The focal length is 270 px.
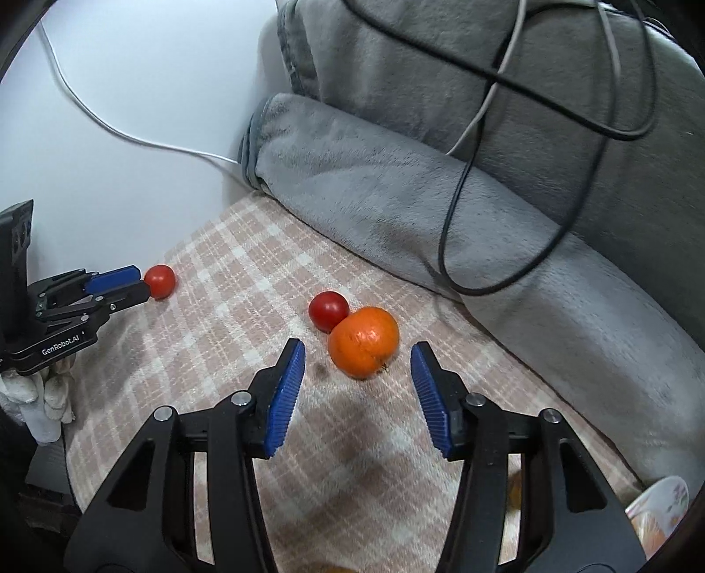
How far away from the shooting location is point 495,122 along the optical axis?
0.402ft

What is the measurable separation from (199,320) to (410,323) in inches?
6.34

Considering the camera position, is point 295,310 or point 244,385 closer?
point 244,385

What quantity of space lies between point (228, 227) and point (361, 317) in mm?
183

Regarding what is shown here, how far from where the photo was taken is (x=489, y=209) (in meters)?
0.134

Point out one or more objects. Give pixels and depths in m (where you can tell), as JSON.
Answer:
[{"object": "orange mandarin", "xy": [364, 342], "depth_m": 0.135}, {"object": "small red tomato", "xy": [328, 310], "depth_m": 0.162}, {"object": "folded grey blanket", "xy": [441, 199], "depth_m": 0.153}, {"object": "patterned bowl", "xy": [661, 503]}]

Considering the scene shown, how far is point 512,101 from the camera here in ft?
0.341

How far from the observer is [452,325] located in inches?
6.47

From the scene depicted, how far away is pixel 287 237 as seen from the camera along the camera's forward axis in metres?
0.228

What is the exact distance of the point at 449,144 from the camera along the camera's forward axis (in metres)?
0.160

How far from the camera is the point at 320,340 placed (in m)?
0.171

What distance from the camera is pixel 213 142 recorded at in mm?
231

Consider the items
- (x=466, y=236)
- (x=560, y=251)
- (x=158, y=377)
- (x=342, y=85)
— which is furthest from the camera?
(x=342, y=85)

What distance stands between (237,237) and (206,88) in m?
0.160

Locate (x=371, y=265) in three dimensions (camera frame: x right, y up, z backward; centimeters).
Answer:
(1.2, 1.0, -20.0)

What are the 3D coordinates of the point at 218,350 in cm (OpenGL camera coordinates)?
(-9.8, -5.2, -17.3)

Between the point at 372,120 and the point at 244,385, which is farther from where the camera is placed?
the point at 372,120

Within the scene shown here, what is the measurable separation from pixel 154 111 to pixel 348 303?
255 mm
